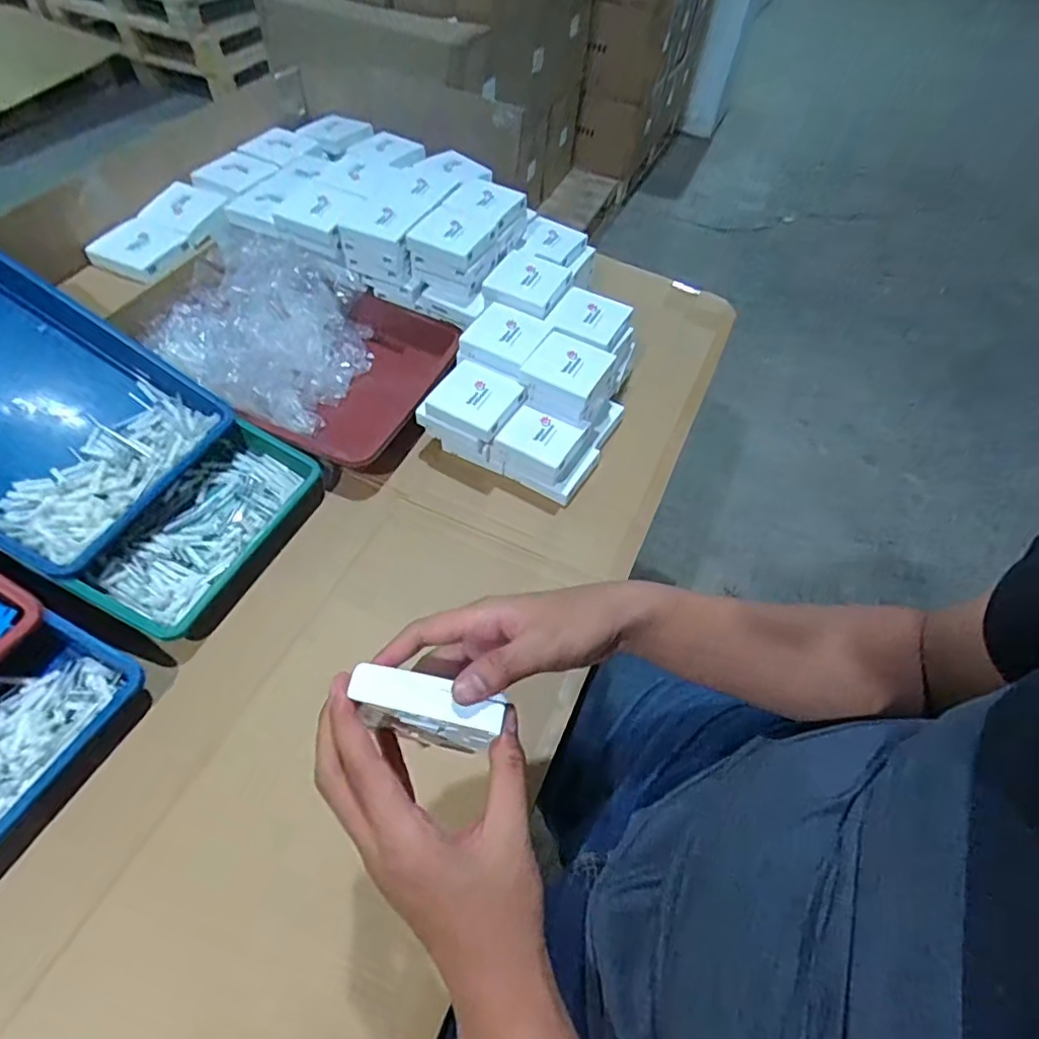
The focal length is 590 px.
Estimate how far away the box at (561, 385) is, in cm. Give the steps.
Edges: (524, 361), (611, 397)
Real size: about 10.7 cm
Size in pixels = sqrt((611 - 524)^2 + (397 - 361)^2) = 94 px
Depth = focal length * real size / size in pixels = 590 * 10.7 / 94 = 67.2 cm
